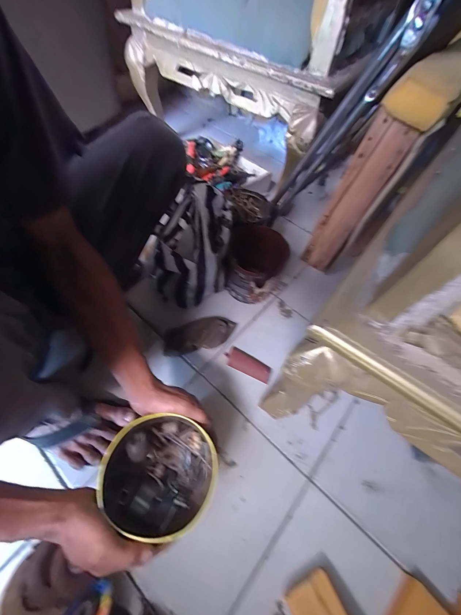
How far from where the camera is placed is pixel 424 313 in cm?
18.8

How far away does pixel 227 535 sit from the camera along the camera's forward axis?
420mm

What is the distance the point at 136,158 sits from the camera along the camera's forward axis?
15.40 inches

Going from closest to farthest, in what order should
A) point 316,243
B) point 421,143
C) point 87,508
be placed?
1. point 87,508
2. point 421,143
3. point 316,243

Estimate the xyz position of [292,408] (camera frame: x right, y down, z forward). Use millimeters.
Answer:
(115, 188, 469)

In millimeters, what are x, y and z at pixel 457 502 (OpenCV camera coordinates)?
(442, 379, 491)

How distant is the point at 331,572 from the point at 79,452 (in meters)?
0.462

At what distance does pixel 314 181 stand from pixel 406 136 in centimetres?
58.7

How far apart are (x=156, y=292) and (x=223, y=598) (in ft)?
1.894

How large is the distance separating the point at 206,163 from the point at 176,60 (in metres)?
0.255

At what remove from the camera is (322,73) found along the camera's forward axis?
559 millimetres

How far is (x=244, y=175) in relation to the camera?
2.994 feet

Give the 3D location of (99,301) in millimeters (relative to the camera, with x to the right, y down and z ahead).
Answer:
(-190, -9, 364)

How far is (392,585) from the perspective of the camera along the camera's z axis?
40.9 centimetres

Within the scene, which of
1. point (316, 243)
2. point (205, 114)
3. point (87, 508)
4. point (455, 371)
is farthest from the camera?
point (205, 114)

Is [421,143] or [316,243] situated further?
[316,243]

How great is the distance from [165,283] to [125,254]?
0.344ft

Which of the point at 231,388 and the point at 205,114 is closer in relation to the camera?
the point at 231,388

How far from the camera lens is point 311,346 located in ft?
0.908

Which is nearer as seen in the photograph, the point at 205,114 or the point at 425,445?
the point at 425,445

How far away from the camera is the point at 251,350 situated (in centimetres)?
60.8

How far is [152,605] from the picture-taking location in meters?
0.379

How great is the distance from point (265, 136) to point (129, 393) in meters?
1.174
